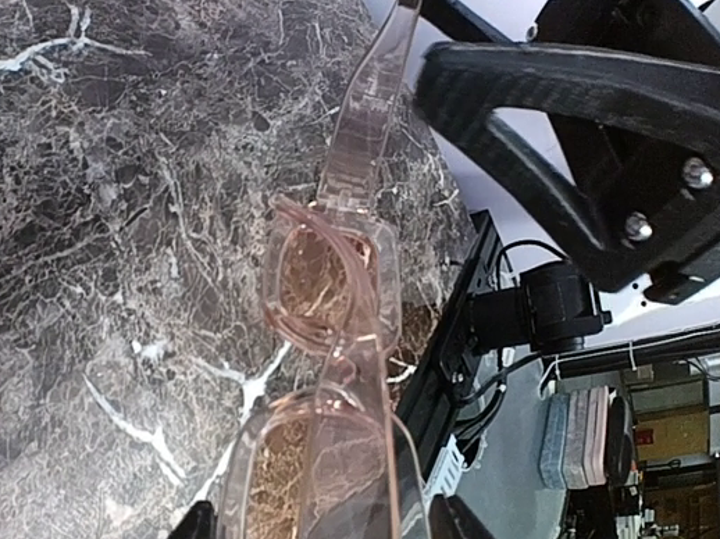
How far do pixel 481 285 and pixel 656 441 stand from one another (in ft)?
18.684

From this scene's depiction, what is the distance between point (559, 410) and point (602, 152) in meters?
0.698

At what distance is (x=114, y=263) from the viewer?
20.5cm

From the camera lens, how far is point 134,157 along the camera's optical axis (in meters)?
0.225

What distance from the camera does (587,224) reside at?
0.108 meters

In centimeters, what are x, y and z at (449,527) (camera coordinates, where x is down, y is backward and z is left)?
(4.8, -7.9, -1.8)

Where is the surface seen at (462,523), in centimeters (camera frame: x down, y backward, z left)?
(4.6, -7.8, -2.0)

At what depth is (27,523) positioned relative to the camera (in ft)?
0.459

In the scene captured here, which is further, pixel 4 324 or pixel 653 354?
pixel 653 354

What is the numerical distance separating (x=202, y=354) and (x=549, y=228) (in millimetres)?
188

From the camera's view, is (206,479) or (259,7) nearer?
(206,479)

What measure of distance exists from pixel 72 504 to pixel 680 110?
0.789 ft

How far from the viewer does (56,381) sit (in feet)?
0.553

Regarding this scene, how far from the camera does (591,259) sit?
11.2 cm

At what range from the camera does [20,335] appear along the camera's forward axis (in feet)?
0.523

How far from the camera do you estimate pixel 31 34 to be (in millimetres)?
180

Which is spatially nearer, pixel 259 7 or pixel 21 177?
pixel 21 177
